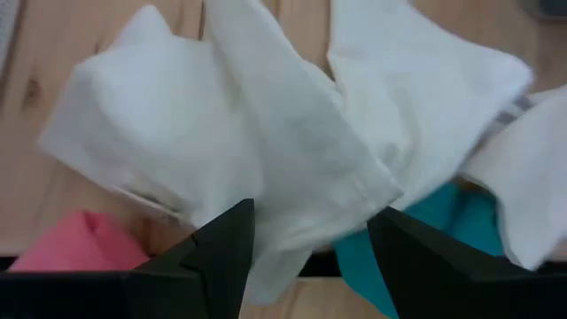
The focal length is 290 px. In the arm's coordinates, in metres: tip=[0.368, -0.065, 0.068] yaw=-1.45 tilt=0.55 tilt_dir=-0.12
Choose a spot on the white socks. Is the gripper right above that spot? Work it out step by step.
White socks: pixel (265, 151)
Going straight down, the gripper lands at: (312, 211)
Gap right in the picture ≈ -0.017 m
Gap up in the picture ≈ 0.023 m
Picture right, in the arm's axes = (cos(yaw), sin(yaw)) = (cos(-1.45), sin(-1.45)) = (0.121, -0.993)
Picture up, in the arm's axes = (-sin(yaw), cos(yaw)) = (0.993, 0.121)
Move = gap right × picture right + gap up × picture up = -0.017 × (0.121, -0.993) + 0.023 × (0.993, 0.121) = (0.021, 0.020) m
Goal = tip + move = (0.368, -0.065) + (0.021, 0.020) = (0.389, -0.045) m
Distance to move = √(0.021² + 0.020²) = 0.029 m
Lined up (within 0.02 m)? 0.029 ≥ 0.02, so no
